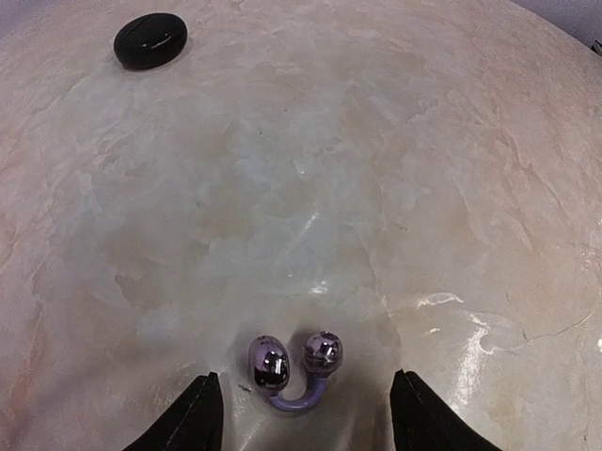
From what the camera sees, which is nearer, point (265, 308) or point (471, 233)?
point (265, 308)

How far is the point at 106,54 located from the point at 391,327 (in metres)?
0.246

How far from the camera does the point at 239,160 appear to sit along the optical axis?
0.477 feet

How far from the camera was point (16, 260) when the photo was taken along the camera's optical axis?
112 mm

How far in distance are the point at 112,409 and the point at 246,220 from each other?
0.089 m

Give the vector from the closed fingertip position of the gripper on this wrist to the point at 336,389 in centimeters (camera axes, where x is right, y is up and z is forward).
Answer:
(1.0, -0.4, 0.8)

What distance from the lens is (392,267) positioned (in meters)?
0.125

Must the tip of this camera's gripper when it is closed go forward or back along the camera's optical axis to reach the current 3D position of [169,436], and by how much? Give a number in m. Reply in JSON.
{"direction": "back", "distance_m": 0.035}

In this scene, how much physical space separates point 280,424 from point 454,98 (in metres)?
0.199

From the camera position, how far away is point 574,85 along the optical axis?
23.3cm

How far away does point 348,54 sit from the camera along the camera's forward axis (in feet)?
0.643

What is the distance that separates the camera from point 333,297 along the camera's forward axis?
0.387ft

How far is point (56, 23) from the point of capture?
0.223 m

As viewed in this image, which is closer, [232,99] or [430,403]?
[430,403]

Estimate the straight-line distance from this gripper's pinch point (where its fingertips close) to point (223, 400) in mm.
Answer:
28

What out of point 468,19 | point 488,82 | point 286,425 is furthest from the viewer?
point 468,19

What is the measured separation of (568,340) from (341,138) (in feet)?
0.485

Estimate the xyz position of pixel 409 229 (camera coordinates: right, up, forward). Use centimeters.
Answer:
(4.5, -0.2, 13.4)

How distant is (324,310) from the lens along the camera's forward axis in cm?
11.5

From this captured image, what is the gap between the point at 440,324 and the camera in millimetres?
115

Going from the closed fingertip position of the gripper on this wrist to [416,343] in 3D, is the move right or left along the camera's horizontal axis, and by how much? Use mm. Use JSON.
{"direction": "right", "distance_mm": 40}

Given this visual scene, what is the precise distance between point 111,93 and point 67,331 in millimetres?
138

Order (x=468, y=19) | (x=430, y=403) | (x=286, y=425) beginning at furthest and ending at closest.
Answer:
(x=468, y=19), (x=286, y=425), (x=430, y=403)

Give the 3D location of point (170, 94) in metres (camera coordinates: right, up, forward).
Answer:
(-0.073, 0.074, 0.166)

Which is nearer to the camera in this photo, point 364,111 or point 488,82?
point 364,111

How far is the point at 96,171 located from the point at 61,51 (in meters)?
0.161

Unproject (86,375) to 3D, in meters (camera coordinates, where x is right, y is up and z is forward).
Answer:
(-0.079, -0.054, 0.095)
